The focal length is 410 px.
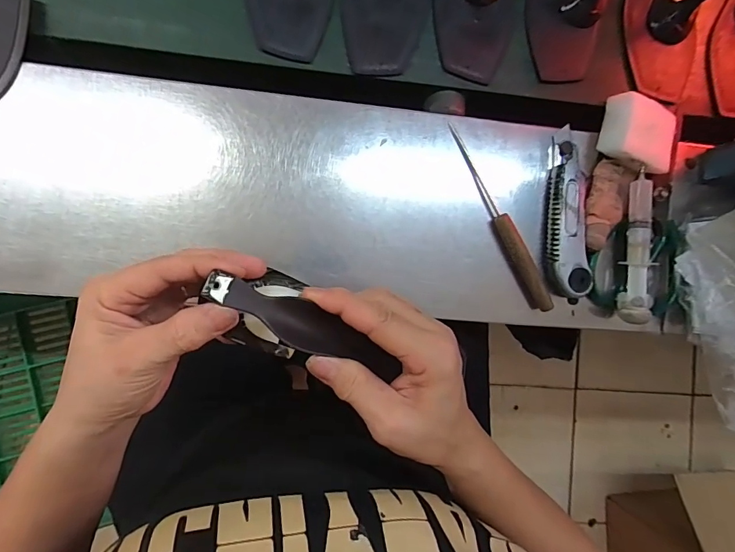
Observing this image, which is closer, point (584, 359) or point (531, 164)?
point (531, 164)

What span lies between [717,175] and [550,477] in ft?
3.73

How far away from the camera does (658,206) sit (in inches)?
16.81

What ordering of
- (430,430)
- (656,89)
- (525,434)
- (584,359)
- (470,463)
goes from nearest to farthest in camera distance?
(430,430)
(470,463)
(656,89)
(525,434)
(584,359)

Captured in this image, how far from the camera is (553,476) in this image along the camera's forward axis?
1298mm

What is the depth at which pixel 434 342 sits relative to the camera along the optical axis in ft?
0.78

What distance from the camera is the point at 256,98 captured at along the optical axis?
1.228ft

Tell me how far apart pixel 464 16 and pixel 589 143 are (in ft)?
0.59

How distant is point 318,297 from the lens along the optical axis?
0.24 m

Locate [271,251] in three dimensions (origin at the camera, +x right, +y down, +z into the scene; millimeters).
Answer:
(-88, -23, 370)

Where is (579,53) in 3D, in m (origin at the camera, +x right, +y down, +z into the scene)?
(0.226, -0.238, 0.441)

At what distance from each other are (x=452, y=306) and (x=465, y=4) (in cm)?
30.9

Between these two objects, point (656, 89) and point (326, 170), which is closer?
point (326, 170)

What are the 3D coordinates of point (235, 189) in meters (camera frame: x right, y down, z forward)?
(-0.120, -0.078, 0.366)

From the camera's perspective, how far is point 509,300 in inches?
16.49

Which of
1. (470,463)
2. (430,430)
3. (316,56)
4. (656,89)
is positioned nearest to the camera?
(430,430)

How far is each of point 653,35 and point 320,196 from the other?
417 mm

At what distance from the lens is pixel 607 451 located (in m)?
1.36

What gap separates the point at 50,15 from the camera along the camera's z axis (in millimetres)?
359

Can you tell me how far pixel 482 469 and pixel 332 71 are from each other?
365 mm

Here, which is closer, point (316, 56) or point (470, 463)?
point (470, 463)

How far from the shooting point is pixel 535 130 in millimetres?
413

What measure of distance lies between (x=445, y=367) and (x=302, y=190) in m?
0.21
